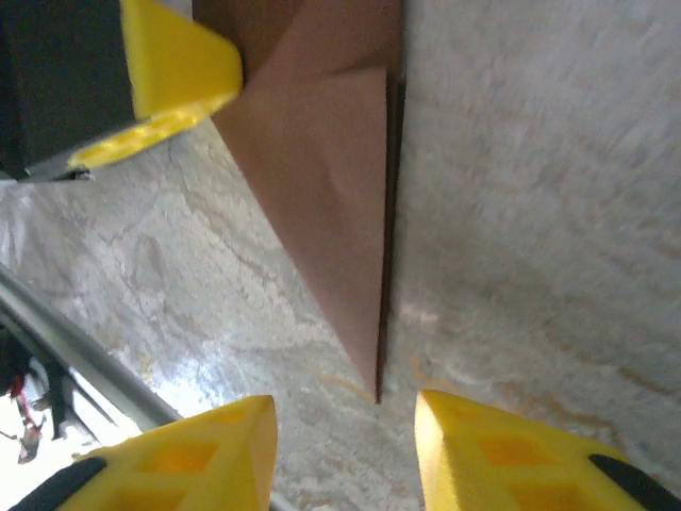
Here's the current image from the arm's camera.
* **distance camera to the paper at column 330, row 181:** 0.122 m
* **the surface at column 253, row 234 range from camera:** 0.154 m
* **the surface at column 55, row 210 z-depth:** 0.276 m
* **which farther the surface at column 135, row 154 vs the surface at column 372, row 424:** the surface at column 135, row 154
* **the surface at column 113, row 226 vs the surface at column 229, row 79 farther:** the surface at column 113, row 226
* **spatial distance the paper at column 330, row 181 to the surface at column 135, row 154:** 0.126 m
* **point-to-point distance the surface at column 372, row 424–the surface at column 126, row 344:** 0.173 m
* **the surface at column 126, row 344 z-depth:** 0.240 m
